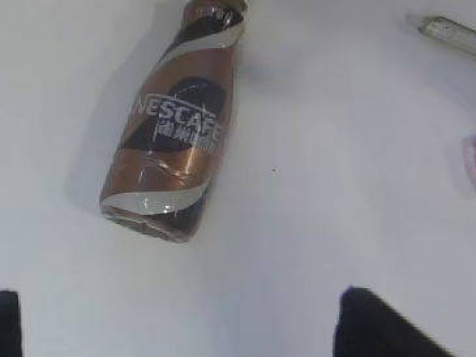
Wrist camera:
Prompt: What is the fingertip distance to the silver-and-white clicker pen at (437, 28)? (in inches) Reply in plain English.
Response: The silver-and-white clicker pen at (437, 28) is located 14.4 in from the end effector's fingertips.

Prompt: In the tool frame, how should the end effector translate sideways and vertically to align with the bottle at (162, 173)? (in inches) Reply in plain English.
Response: To center the bottle at (162, 173) on the tool axis, the gripper moves 0.3 in to the left and 2.1 in down.

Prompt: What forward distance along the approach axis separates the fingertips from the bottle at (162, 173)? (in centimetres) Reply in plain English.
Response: For the fingertips to be even with the bottle at (162, 173), the arm must advance 21.3 cm.

